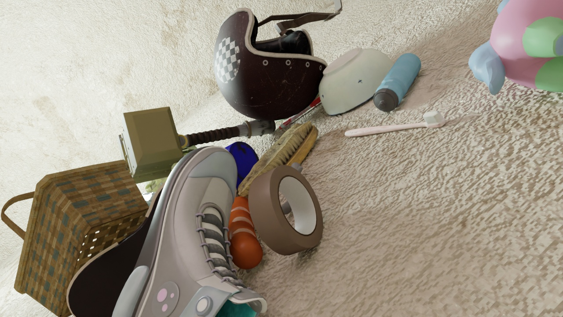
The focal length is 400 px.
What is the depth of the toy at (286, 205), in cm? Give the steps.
Edges: (298, 162), (285, 214)
Real size across the view ≈ 7.5 cm
Apparent size = √((298 - 285)² + (214 - 162)²) = 54 px
Depth = focal length × real size / apparent size = 400 × 7.5 / 54 = 55.6 cm
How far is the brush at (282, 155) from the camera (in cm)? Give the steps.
Edges: (242, 196), (313, 125)
Real size across the view ≈ 16.7 cm
Apparent size = √((313 - 242)² + (196 - 125)²) = 100 px
Depth = focal length × real size / apparent size = 400 × 16.7 / 100 = 66.8 cm
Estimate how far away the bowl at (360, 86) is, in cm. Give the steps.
Edges: (321, 102), (389, 57)
Real size across the view ≈ 15.2 cm
Apparent size = √((389 - 321)² + (102 - 57)²) = 82 px
Depth = focal length × real size / apparent size = 400 × 15.2 / 82 = 74.1 cm
